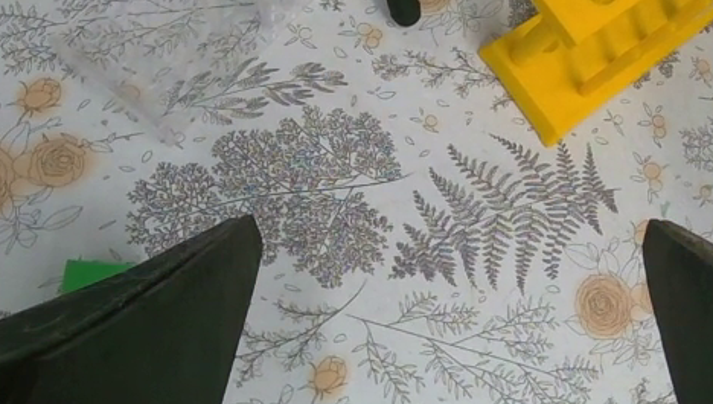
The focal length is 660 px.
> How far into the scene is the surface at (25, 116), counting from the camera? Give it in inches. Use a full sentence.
Along the camera's viewing axis, the surface at (25, 116) is 15.0 in out.
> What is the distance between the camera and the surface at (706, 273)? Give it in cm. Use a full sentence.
Looking through the camera, the surface at (706, 273) is about 10.5 cm away.
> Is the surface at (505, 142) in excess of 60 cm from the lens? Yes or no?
no
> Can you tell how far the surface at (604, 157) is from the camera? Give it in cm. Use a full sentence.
The range from the camera to the surface at (604, 157) is 41.6 cm.
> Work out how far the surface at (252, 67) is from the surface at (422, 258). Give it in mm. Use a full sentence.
A straight line from the surface at (252, 67) to the surface at (422, 258) would be 152 mm long.
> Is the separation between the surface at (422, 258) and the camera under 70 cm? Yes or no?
yes
